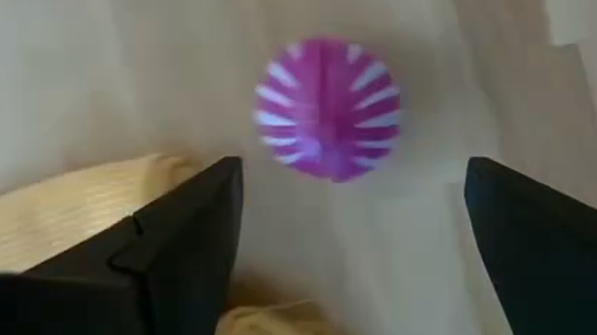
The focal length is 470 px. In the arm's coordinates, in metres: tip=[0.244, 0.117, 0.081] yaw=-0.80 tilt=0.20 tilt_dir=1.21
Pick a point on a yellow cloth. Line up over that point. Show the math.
Yellow cloth: at (16, 226)
Spot straight below the gripper: (366, 132)
Offset right in the picture ≈ -0.135 m
Offset up in the picture ≈ -0.042 m
Picture right, in the arm's axes = (cos(yaw), sin(yaw)) = (cos(-0.80), sin(-0.80)) = (0.697, -0.717)
Picture up, in the arm's axes = (-sin(yaw), cos(yaw)) = (0.717, 0.697)
Move = offset right * picture right + offset up * picture up = -0.135 * (0.697, -0.717) + (-0.042) * (0.717, 0.697) = (-0.124, 0.068) m
New position = tip + move = (0.244, 0.117) + (-0.124, 0.068) = (0.120, 0.185) m
Distance to move = sqrt((-0.124)^2 + 0.068^2) = 0.141 m
Lined up already (within 0.02 m)? 0.141 >= 0.02, so no
